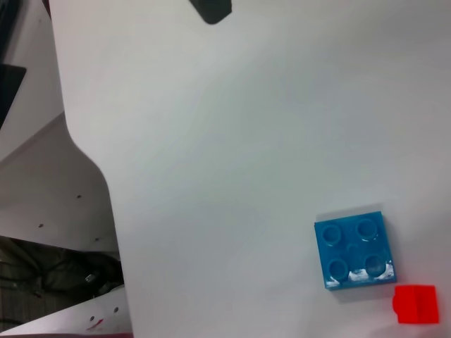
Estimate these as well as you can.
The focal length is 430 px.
Can I get the width of the blue block (centimetres)?
3.1
How far away from the viewer does the blue block sit (centimetres)?
19.5
